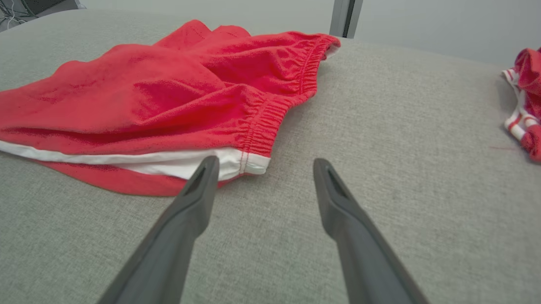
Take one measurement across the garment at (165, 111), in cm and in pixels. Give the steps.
Real span ~ 25.9 cm
Edge pixels: (6, 151), (316, 75)
Span in the image = sqrt((316 - 6)**2 + (151 - 75)**2) = 319 px
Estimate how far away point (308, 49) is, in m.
0.227
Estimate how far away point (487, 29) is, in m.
0.489
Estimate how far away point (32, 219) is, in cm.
15.7
